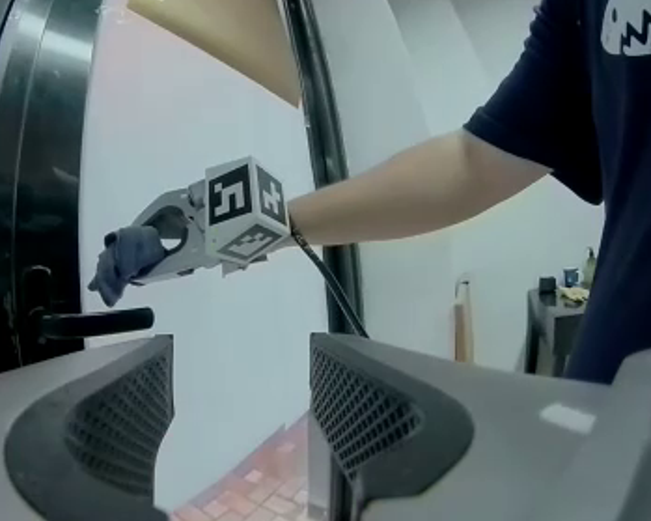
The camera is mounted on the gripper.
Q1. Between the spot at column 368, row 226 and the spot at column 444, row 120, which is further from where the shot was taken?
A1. The spot at column 444, row 120

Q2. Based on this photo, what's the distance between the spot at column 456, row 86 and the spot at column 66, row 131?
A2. 159 cm

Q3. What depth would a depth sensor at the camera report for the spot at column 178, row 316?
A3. 38 cm

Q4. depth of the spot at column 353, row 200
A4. 32 cm

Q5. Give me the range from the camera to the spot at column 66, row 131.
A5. 20 cm

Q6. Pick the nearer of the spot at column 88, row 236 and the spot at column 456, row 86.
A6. The spot at column 88, row 236

